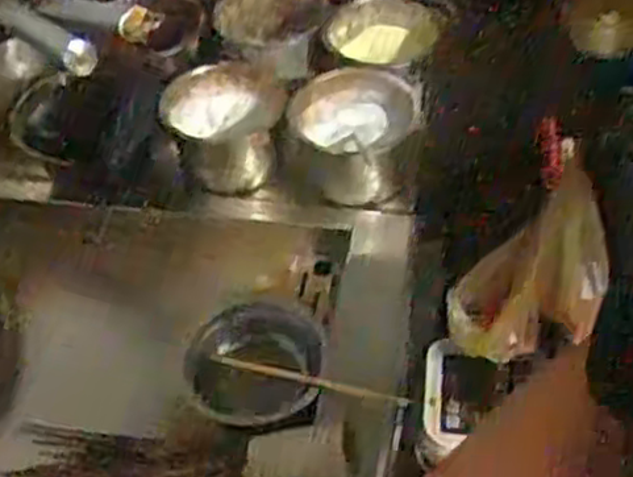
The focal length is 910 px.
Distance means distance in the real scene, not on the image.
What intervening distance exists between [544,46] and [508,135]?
0.338 ft

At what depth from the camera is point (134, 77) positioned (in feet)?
3.04

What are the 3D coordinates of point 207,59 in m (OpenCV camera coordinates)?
(-0.118, -0.193, 0.986)

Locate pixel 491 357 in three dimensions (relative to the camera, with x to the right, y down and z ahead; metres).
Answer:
(0.185, 0.126, 0.964)

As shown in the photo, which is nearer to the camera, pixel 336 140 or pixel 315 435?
pixel 315 435

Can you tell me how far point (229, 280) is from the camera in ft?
3.27

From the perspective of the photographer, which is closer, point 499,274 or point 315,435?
point 315,435

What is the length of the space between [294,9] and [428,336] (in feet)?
1.42

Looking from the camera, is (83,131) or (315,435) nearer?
(315,435)

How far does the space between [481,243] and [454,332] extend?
0.11 metres

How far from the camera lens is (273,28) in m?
1.14

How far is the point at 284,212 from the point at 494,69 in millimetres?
259

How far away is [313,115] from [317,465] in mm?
378

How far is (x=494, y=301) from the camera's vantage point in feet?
3.27

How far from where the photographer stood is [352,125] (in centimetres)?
96.0

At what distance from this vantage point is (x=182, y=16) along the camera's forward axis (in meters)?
1.17

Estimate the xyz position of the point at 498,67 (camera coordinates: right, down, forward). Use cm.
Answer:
(17.9, -16.8, 90.2)

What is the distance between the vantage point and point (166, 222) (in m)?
0.97

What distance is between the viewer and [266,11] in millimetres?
1103

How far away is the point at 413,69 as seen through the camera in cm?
96.3

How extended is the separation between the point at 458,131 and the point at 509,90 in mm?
64
